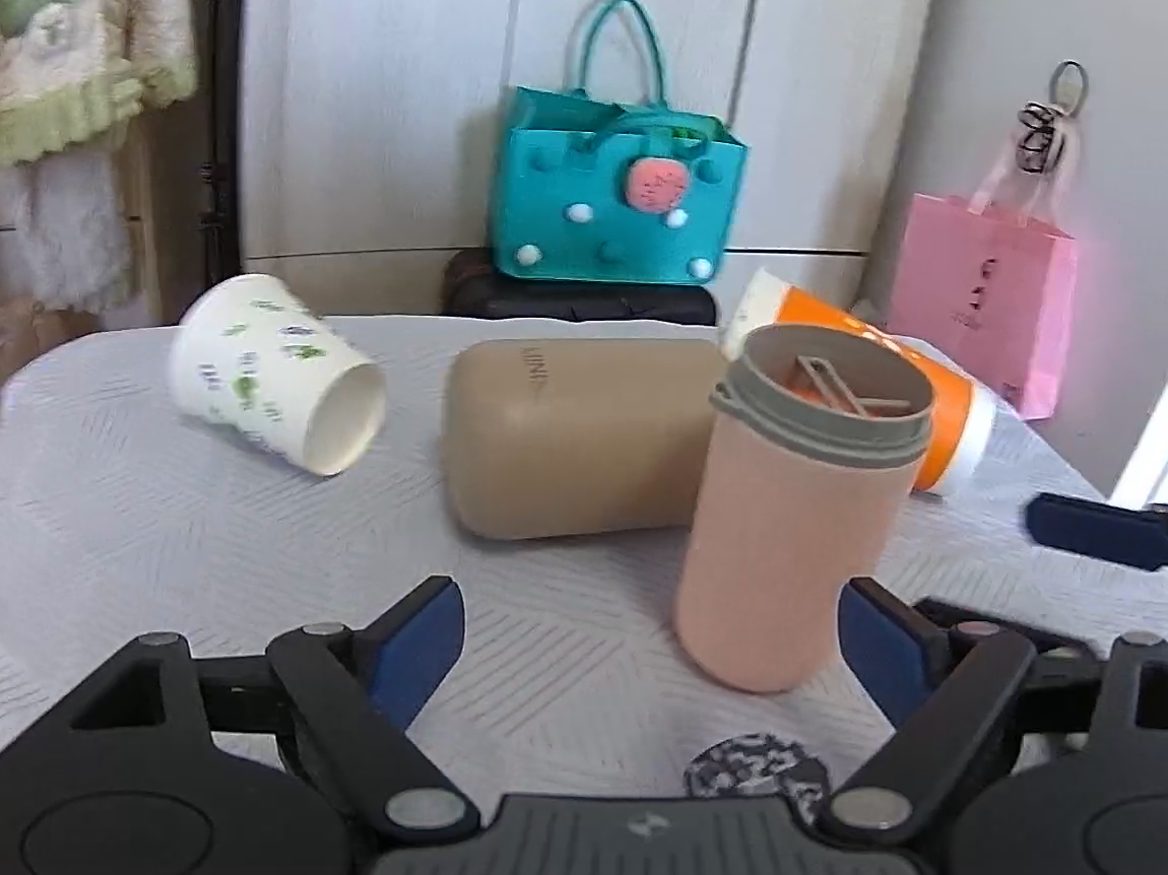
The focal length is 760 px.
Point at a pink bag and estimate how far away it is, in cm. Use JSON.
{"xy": [990, 305], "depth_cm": 97.1}
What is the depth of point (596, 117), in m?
0.95
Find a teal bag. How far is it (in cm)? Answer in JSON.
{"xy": [625, 203], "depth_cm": 87.7}
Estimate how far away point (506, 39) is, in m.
0.90
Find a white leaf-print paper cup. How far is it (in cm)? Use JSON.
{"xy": [279, 391], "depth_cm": 27.4}
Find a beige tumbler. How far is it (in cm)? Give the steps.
Location: (574, 436)
Endpoints: (582, 330), (582, 535)
Apparent span = 535 - 330 = 205 px
True span ~ 7.7 cm
Depth = focal length * true span / apparent span = 760 * 7.7 / 205 = 28.5 cm
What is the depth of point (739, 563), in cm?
21.9
